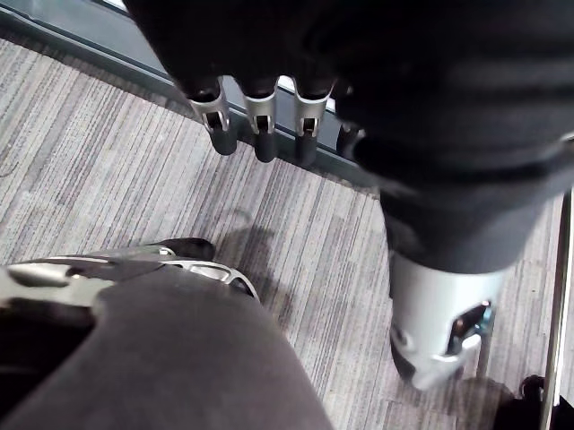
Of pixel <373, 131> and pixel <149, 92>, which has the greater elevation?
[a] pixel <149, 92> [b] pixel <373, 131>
[b]

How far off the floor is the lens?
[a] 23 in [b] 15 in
[a]

